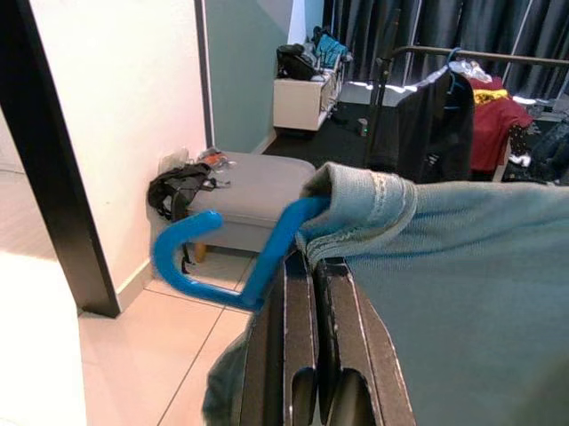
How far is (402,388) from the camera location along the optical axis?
63mm

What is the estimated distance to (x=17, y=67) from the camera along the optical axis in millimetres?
833

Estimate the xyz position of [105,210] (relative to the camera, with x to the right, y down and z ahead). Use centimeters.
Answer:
(-53.5, -0.3, 106.1)

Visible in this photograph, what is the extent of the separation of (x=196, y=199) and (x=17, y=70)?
0.588 m

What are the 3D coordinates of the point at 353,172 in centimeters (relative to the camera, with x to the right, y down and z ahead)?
(1.9, -1.1, 10.4)

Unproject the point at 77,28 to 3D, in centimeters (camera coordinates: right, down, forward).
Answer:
(-51.5, -45.1, 88.4)

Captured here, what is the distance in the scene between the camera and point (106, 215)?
1.068 metres

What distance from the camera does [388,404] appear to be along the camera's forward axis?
0.061 meters

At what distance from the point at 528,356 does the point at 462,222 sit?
0.186 feet

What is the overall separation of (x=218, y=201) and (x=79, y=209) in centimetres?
41.9

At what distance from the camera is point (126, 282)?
3.911 ft

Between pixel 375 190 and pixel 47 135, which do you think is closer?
pixel 375 190

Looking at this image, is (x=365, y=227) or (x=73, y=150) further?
(x=73, y=150)

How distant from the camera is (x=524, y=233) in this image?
113mm

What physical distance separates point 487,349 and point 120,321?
122.9 centimetres

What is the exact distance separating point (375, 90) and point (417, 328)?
1.071m

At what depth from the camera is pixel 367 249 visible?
109 millimetres

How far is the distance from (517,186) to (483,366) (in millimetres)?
64

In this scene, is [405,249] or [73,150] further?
[73,150]

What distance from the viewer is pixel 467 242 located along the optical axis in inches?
4.48

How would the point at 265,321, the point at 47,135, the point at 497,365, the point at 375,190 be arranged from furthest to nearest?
the point at 47,135
the point at 497,365
the point at 375,190
the point at 265,321

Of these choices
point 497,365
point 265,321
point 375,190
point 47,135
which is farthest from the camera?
point 47,135

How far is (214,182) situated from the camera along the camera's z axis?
129.7 cm
